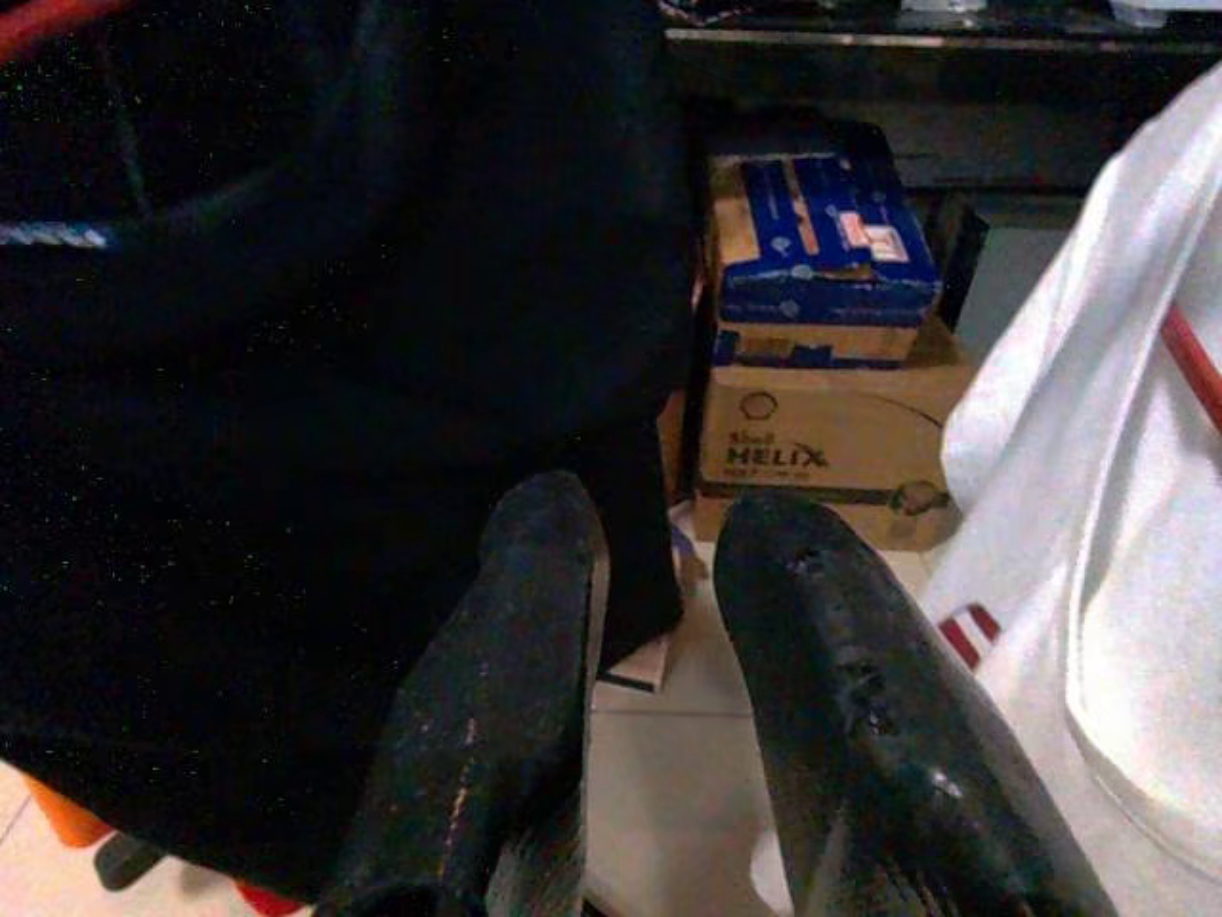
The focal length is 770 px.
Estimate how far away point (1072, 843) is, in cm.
5.4
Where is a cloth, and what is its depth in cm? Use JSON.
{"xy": [1075, 581], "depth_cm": 22.7}
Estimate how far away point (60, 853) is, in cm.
81.7
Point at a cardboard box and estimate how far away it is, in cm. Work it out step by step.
Pixel: (825, 276)
Opposite edges: (711, 246), (925, 246)
Apparent size = 925 − 711 = 214 px
Real size ≈ 24.6 cm
Depth = focal length × real size / apparent size = 770 × 24.6 / 214 = 88.5 cm
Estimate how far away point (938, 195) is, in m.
1.059
